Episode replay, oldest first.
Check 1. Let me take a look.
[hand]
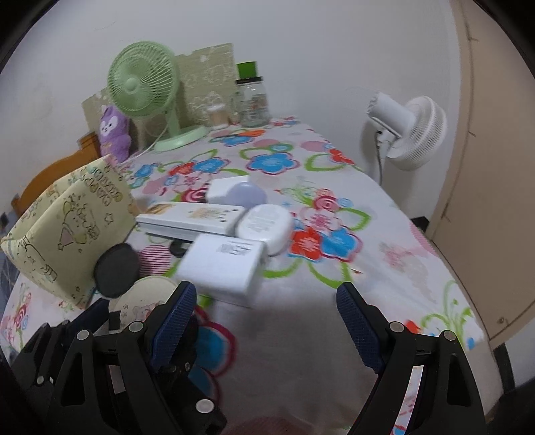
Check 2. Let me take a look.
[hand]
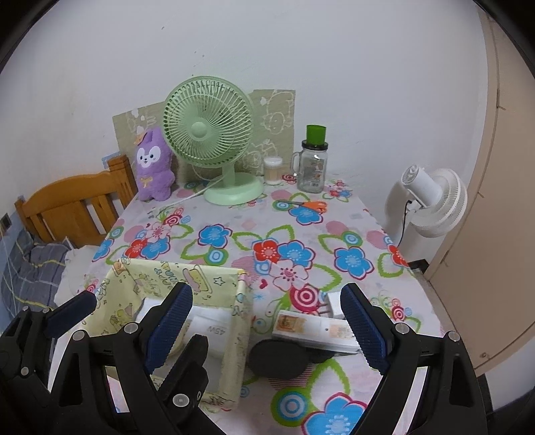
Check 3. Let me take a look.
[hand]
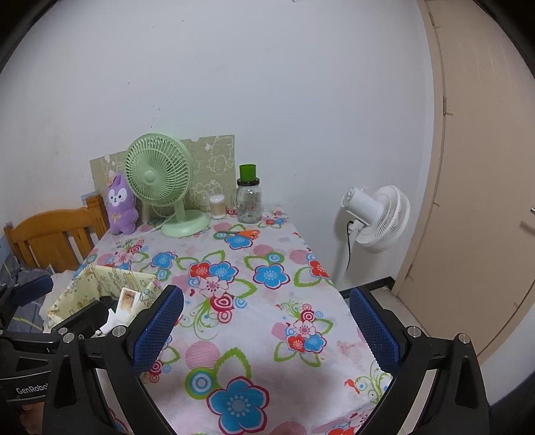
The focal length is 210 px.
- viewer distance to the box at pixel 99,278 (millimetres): 316
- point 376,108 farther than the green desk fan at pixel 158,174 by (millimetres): 221
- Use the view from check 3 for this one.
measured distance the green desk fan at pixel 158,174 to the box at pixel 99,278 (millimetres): 293
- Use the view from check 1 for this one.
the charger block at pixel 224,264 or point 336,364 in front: point 336,364
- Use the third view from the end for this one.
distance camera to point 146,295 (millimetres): 132
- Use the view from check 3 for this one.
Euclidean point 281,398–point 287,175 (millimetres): 715
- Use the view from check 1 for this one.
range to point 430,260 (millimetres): 138
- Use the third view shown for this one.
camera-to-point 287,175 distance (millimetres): 774
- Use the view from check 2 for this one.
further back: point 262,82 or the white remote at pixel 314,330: point 262,82
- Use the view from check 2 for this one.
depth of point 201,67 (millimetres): 429
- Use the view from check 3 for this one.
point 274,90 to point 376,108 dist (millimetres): 455
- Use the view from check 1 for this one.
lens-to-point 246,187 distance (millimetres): 197
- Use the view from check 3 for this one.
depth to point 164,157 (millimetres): 450
